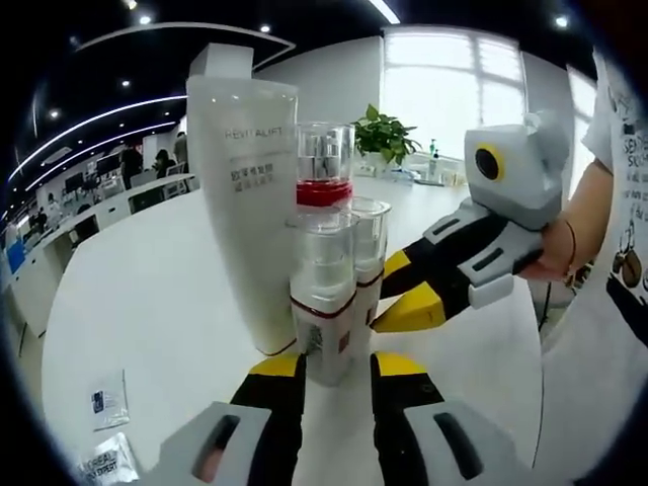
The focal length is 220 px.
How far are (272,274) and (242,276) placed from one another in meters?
0.016

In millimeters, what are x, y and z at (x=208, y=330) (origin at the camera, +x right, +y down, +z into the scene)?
(-122, 72, 172)

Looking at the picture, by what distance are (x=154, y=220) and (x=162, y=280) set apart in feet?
1.332

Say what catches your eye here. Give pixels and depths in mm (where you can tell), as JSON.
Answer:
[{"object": "tall white tube", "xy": [244, 201], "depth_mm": 82}, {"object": "potted plant", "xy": [385, 138], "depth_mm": 896}, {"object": "red-banded clear jar", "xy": [325, 162]}, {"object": "white table", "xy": [152, 304]}]

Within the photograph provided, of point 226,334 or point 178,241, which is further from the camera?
point 178,241

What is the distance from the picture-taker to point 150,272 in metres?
0.244

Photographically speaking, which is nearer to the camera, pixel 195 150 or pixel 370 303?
pixel 195 150

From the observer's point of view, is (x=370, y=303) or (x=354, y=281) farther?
(x=370, y=303)

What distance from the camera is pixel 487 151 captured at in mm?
100

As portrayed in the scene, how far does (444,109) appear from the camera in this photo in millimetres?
1645

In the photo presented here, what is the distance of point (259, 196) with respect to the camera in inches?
3.40

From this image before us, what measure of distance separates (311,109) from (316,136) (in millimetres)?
2922

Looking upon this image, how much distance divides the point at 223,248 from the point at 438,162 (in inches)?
49.34

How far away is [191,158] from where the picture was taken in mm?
2135

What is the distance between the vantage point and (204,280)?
0.785ft

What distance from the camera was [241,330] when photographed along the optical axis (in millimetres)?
178

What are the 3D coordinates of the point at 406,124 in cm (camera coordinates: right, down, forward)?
(79.5, -145.0, 192.5)

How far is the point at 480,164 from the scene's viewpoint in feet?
0.374
